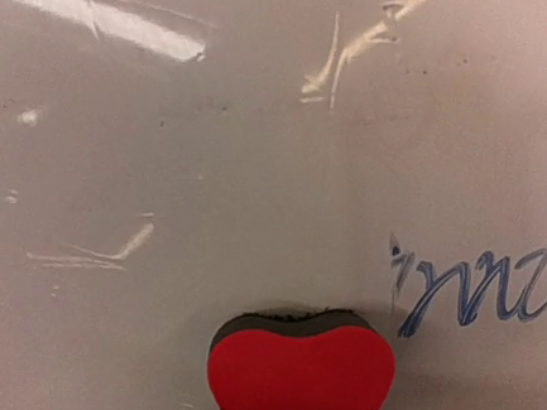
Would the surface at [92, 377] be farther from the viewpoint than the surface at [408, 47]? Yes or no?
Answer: yes
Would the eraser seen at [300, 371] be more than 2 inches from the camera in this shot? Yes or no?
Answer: yes
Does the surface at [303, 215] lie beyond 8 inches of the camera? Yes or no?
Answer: no
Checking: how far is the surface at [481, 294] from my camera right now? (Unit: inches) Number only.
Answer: 3.9
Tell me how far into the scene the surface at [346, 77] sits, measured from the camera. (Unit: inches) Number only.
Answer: 3.2
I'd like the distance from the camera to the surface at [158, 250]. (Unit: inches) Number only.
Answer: 3.6
